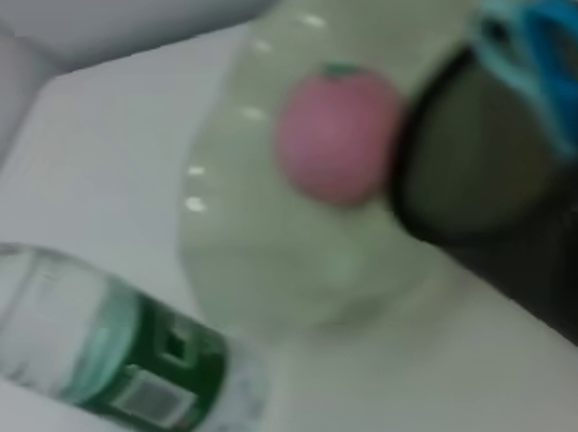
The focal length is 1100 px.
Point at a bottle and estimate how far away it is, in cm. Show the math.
Pixel: (61, 327)
Opposite edges: (44, 394), (99, 273)
Apparent size = √((99 - 44)² + (394 - 273)²) = 133 px
Real size ≈ 5.7 cm
Distance from the camera = focal length · real size / apparent size = 1100 · 5.7 / 133 = 47.1 cm
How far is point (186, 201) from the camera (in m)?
0.550
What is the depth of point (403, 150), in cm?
35.7
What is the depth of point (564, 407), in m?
0.392
